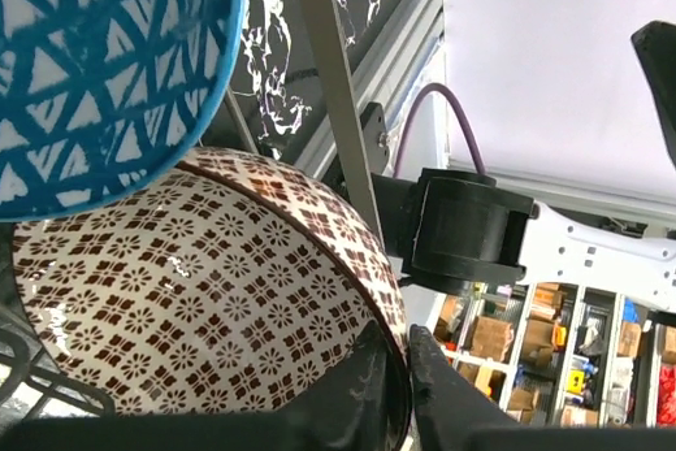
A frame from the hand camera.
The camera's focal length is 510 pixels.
Sideways adjustment for the blue bowl at pixel x=116, y=42?
a. right by 5 cm
b. left by 5 cm

b.

Distance from the jaw tips to the blue bowl at pixel x=116, y=42 along the approach axis?
a. 4 cm
b. 2 cm
c. 8 cm
d. 1 cm

d.

